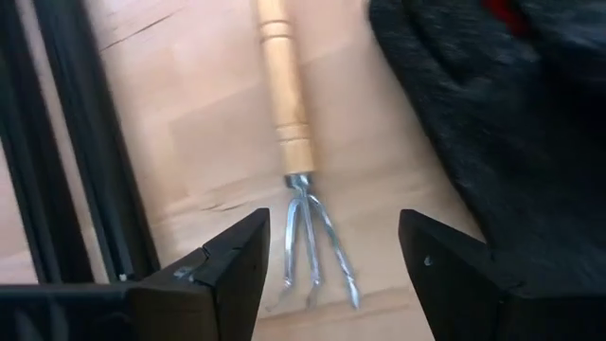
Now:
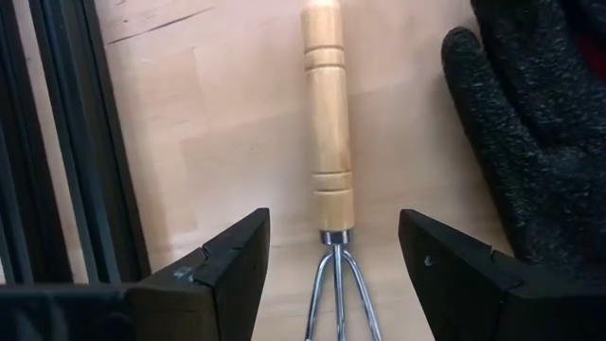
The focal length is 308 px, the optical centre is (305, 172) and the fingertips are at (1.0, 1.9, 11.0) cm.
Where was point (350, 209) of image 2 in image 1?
[309, 155]
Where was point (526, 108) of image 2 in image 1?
[439, 49]
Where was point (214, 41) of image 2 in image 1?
[187, 34]
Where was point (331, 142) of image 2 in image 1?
[285, 99]
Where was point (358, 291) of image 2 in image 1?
[325, 228]
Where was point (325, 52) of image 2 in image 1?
[273, 26]
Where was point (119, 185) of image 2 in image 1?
[120, 166]
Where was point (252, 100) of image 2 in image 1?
[223, 79]
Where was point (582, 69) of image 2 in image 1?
[478, 11]
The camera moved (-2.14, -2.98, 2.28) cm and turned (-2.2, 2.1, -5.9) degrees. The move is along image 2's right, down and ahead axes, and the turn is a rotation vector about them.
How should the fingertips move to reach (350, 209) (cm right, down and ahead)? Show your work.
Same point in image 1: (309, 155)
Lens distortion: small
Corrected for the turn = (309, 155) rotated by (2.2, -2.1, 5.9) degrees = (300, 143)
Shift in y = 143 - 209 = -66 px
Pixels from centre = 143 - 172 = -29 px
Depth = (focal length * move down - pixels from centre * move ahead) / shift = (308 * (-2.98) - (-29) * 2.28) / (-66) = (-917.84 - (-66.12)) / (-66) = -851.72 / (-66) = 12.9 cm
Right of the camera = (x - centre x) * depth / focal length = (350 - 305) * 12.9 / 308 = 1.9 cm
Down from the camera = (y - centre y) * depth / focal length = (209 - 172) * 12.9 / 308 = 1.5 cm
Offset = (right, down, depth) - fingertips = (1.9, 1.5, 12.9) - (1.0, 1.9, 11.0) = (0.9, -0.4, 1.9) cm
Would closing now pinch that exact spot? no
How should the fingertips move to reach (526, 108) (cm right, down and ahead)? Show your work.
Same point in image 1: (439, 49)
Lens distortion: small
Corrected for the turn = (439, 49) rotated by (2.2, -2.1, 5.9) degrees = (440, 51)
Shift in x = 440 - 526 = -86 px
Pixels from centre = 440 - 305 = 135 px
Depth = (focal length * move right - pixels from centre * move ahead) / shift = (308 * (-2.14) - 135 * 2.28) / (-86) = (-659.12 - 307.8) / (-86) = -966.92 / (-86) = 11.2 cm
Right of the camera ≈ 8.2 cm
Down from the camera ≈ -2.4 cm
Offset = (right, down, depth) - fingertips = (8.2, -2.4, 11.2) - (1.0, 1.9, 11.0) = (7.2, -4.3, 0.2) cm
Would closing now pinch that exact spot? no
